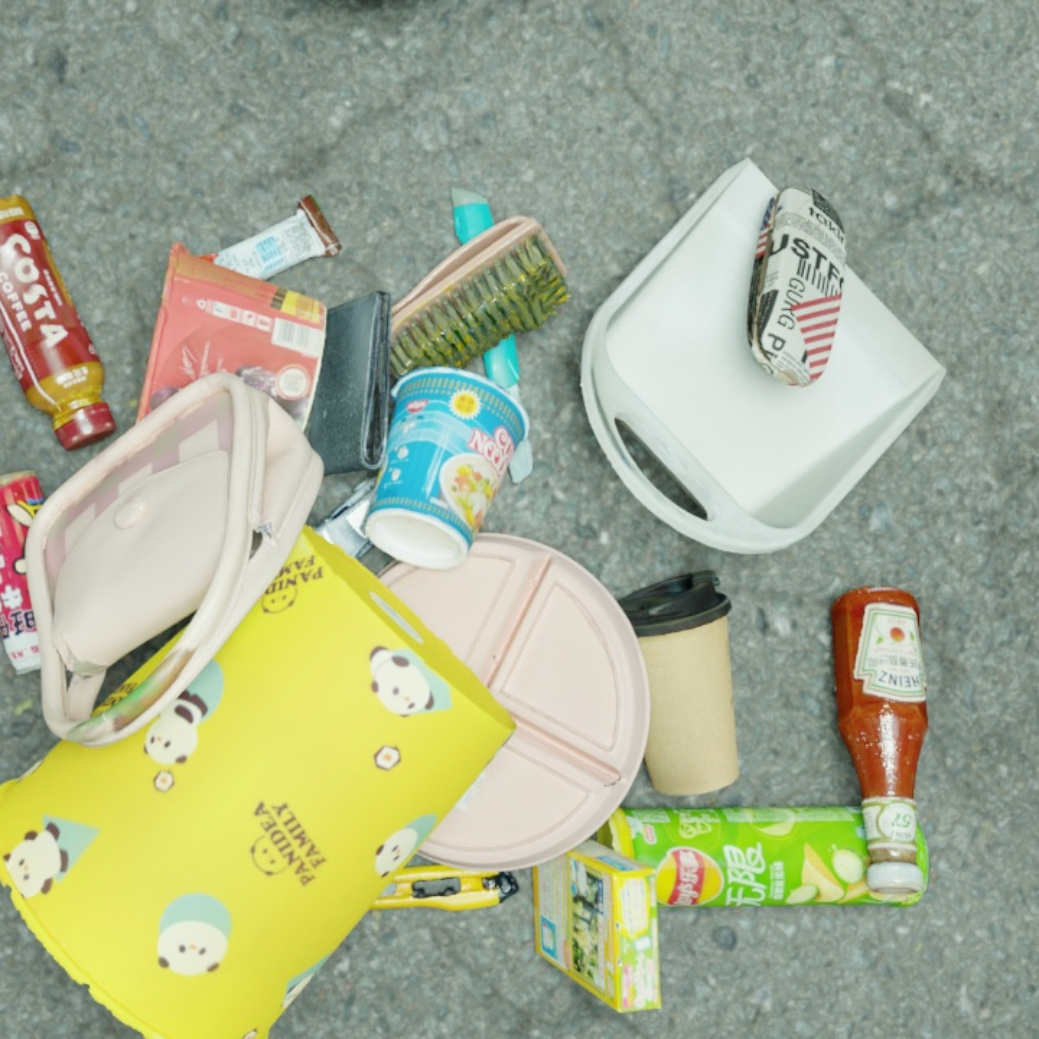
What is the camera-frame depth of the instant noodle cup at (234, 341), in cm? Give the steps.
Edge pixels: (179, 243), (142, 419)
Actual size parallel to the image plane ≈ 12.1 cm
Apparent size = √((179 - 142)² + (419 - 243)²) = 180 px
Focal length ≈ 1320 px
Depth = focal length · actual size / apparent size = 1320 · 12.1 / 180 = 88.7 cm
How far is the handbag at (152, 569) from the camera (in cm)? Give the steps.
Edge pixels: (315, 450), (45, 723)
Actual size parallel to the image plane ≈ 22.4 cm
Apparent size = √((315 - 45)² + (723 - 450)²) = 384 px
Depth = focal length · actual size / apparent size = 1320 · 22.4 / 384 = 77.0 cm
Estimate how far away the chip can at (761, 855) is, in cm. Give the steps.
Edge pixels: (598, 832), (921, 893)
Actual size parallel to the image plane ≈ 22.8 cm
Apparent size = √((921 - 598)² + (893 - 832)²) = 329 px
Depth = focal length · actual size / apparent size = 1320 · 22.8 / 329 = 91.5 cm
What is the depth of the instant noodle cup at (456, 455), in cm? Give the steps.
Edge pixels: (477, 375), (389, 555)
Actual size parallel to the image plane ≈ 13.5 cm
Apparent size = √((477 - 389)² + (555 - 375)²) = 200 px
Depth = focal length · actual size / apparent size = 1320 · 13.5 / 200 = 89.1 cm
